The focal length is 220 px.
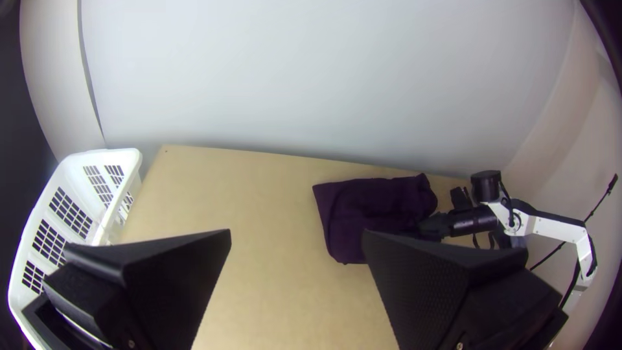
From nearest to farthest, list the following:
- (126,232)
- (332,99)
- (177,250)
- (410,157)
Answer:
(177,250) < (126,232) < (332,99) < (410,157)

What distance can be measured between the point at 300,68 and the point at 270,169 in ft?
0.859

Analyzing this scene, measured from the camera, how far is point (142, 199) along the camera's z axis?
1.305ft

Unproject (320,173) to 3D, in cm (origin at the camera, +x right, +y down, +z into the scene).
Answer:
(6.1, -1.5, 54.5)

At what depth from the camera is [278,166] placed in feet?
1.757

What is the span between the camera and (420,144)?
679 millimetres

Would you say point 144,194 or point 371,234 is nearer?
point 371,234

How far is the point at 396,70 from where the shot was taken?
0.500m

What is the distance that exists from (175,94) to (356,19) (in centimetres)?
51.0

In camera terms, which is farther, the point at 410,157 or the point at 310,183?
the point at 410,157

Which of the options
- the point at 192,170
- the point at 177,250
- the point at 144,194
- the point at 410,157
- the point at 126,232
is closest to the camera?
the point at 177,250

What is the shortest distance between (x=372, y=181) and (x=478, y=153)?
640 millimetres

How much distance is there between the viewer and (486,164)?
754 millimetres

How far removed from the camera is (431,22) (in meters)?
0.386

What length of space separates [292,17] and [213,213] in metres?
0.462

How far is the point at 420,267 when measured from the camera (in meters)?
0.061

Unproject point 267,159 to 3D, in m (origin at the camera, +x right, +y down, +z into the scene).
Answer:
(-0.069, -0.048, 0.545)

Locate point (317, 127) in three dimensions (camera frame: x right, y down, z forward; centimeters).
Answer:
(6.3, -15.0, 63.3)

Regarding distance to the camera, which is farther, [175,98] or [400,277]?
[175,98]

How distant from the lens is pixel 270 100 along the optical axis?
56.6cm

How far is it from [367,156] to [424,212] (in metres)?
0.302

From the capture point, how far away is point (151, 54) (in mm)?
438

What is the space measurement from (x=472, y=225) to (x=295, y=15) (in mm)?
597
